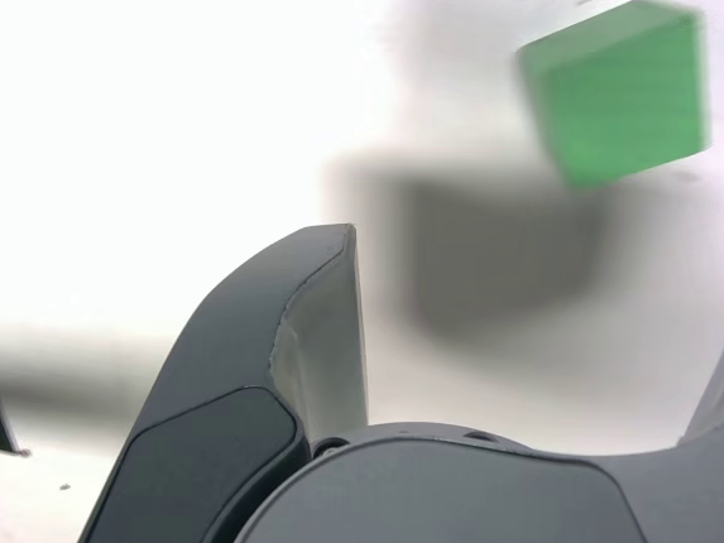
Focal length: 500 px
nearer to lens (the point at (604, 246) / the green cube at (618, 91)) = green cube at (618, 91)
